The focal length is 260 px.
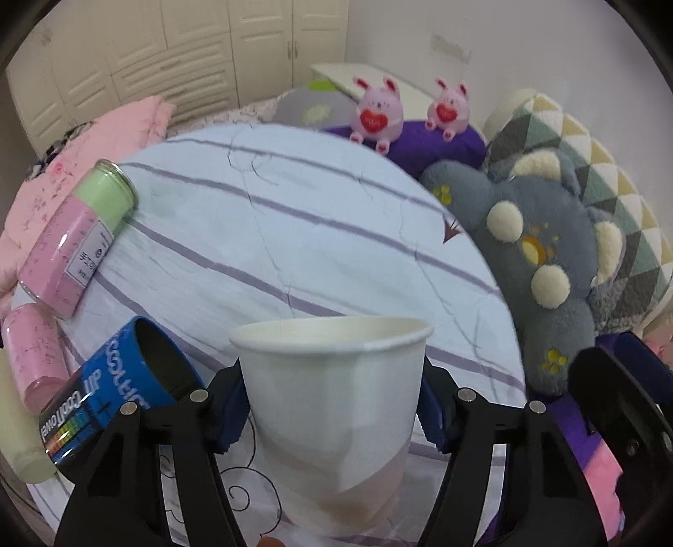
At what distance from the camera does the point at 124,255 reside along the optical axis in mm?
169

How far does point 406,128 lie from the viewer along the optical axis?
1.716 feet

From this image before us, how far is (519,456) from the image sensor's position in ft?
0.16

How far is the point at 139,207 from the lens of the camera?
7.69 inches

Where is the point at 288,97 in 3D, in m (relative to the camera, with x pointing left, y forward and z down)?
(0.185, 0.927, -0.789)

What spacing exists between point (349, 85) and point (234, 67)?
2.819 feet

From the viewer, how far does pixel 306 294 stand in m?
0.16

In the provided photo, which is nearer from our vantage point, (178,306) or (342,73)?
(178,306)

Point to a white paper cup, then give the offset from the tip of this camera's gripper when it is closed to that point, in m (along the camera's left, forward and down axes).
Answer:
(332,396), offset (-0.001, -0.066, -0.003)

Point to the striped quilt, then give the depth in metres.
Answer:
(294,235), 0.186 metres

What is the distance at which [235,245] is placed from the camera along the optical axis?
7.08 inches

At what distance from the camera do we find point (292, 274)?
0.562 ft

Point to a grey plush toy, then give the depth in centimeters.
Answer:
(542, 269), 41.0 centimeters

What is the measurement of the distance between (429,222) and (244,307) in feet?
0.52

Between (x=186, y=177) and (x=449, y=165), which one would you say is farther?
(x=449, y=165)

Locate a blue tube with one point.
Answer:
(122, 396)

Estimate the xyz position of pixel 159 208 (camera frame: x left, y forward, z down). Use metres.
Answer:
(0.158, 0.196, -0.063)

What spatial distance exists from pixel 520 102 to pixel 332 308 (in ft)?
2.66

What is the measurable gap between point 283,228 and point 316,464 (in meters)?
0.16

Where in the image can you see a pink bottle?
(33, 353)

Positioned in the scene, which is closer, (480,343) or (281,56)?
(480,343)

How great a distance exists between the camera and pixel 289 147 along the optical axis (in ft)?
0.79
